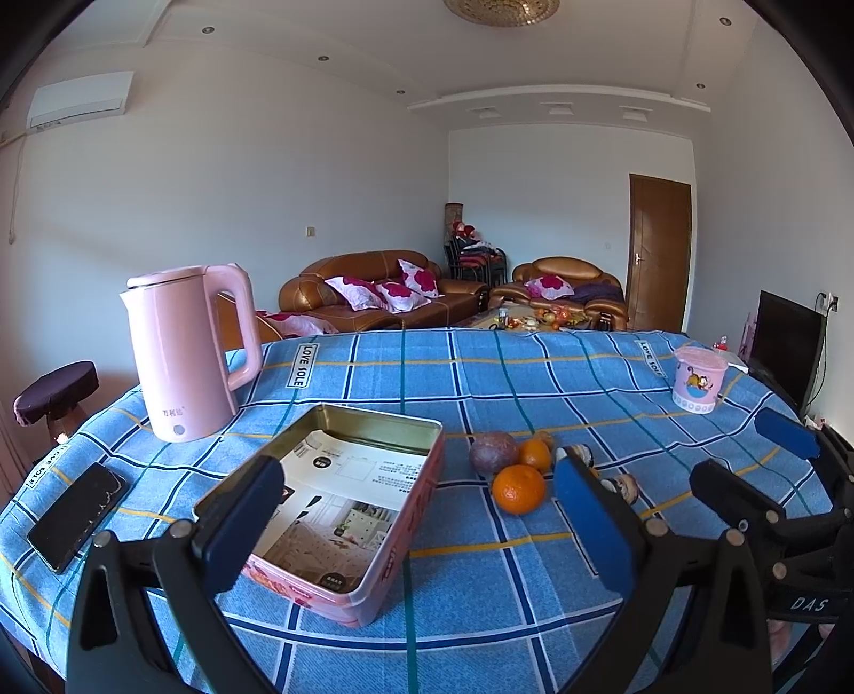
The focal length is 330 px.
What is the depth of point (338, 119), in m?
2.486
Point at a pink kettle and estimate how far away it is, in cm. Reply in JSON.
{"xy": [184, 353], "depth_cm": 32.5}
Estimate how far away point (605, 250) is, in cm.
349.9
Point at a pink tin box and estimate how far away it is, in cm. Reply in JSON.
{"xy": [384, 559], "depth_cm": 17.6}
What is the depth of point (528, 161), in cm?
360.5
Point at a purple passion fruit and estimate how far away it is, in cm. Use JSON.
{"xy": [492, 452], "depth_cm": 27.9}
